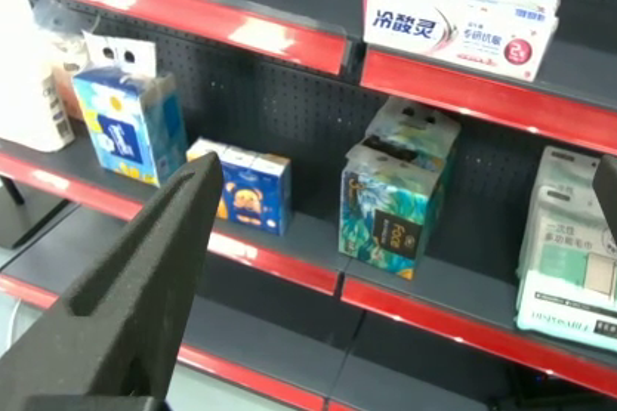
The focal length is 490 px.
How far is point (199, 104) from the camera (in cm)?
103.7
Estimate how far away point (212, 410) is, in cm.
105.9
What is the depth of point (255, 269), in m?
1.182
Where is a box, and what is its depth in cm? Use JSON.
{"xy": [130, 108], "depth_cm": 75.5}
